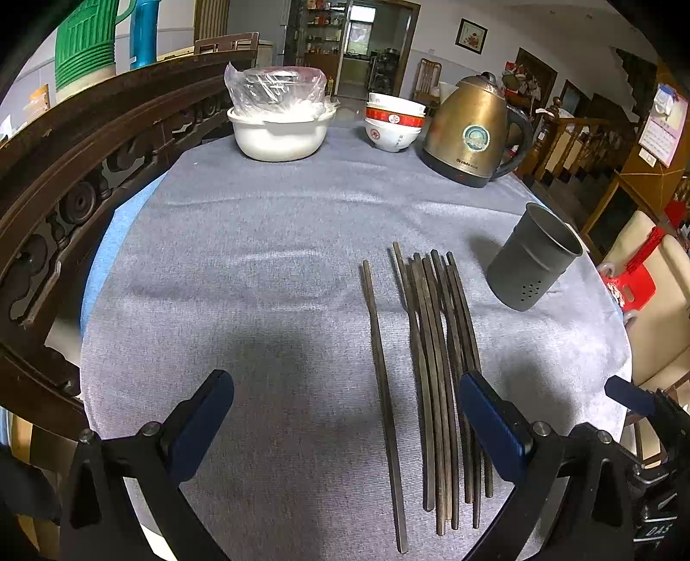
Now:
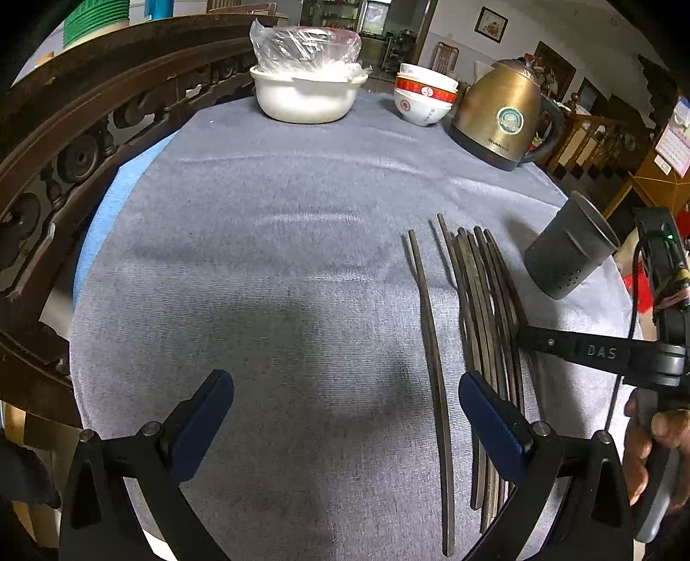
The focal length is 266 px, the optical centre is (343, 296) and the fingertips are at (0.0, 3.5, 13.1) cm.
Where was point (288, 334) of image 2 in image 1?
[255, 357]
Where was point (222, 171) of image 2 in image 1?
[204, 215]
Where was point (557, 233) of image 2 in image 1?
[515, 248]
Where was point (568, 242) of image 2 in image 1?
[526, 256]
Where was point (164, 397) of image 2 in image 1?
[159, 409]
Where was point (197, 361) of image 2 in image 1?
[184, 380]
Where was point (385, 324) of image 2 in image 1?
[338, 346]
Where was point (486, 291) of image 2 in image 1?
[437, 311]
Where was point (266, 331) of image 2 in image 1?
[238, 355]
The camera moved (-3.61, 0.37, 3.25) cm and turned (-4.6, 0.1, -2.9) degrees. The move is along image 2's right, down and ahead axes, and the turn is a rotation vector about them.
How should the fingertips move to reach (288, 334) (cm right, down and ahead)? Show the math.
In image 1: (255, 357)
Lens distortion: too large to triangulate
Depth by eye ~ 16.9 cm
Right of the camera = (x - centre x) * depth / focal length = (288 - 343) * 16.9 / 266 = -3.5 cm
Down from the camera = (y - centre y) * depth / focal length = (334 - 296) * 16.9 / 266 = 2.4 cm
From the fingertips = (right, down, depth) - fingertips = (-3.5, 2.4, 16.9) - (0.0, 3.5, 13.1) = (-3.5, -1.1, 3.8) cm
Between the fingers? no
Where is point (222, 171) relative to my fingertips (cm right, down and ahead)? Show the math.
In image 1: (204, 215)
Lens distortion: too large to triangulate
Depth by eye ~ 24.9 cm
Right of the camera ~ -13.4 cm
Down from the camera ~ -13.8 cm
From the fingertips = (right, down, depth) - fingertips = (-13.4, -13.8, 24.9) - (0.0, 3.5, 13.1) = (-13.4, -17.3, 11.8) cm
Between the fingers? no
